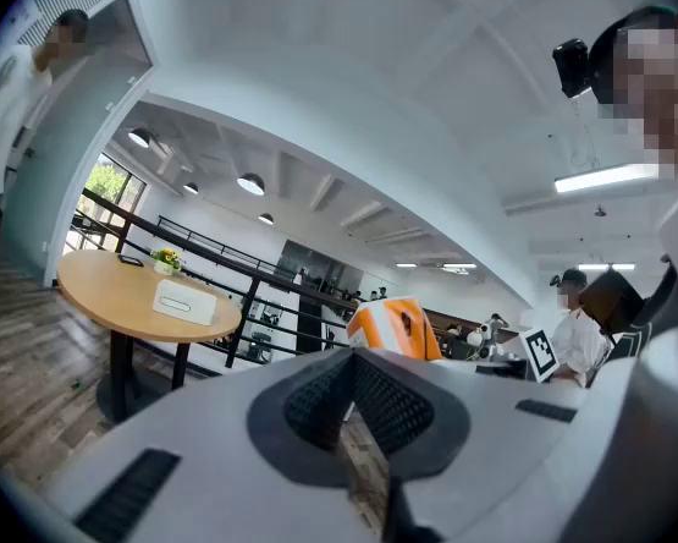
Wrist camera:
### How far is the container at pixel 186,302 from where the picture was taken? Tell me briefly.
Somewhere near 0.59 m.

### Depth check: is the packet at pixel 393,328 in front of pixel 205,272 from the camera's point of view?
Yep

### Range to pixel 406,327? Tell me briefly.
Depth: 0.17 m.

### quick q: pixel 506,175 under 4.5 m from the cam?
Yep

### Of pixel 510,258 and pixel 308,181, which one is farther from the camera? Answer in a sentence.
I'd go with pixel 308,181.

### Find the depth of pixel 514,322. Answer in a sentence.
It's roughly 3.72 m from the lens.

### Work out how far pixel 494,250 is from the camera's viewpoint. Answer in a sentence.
It's about 2.23 m away.

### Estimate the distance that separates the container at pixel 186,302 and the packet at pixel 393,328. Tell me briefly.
About 0.76 m, straight-line.

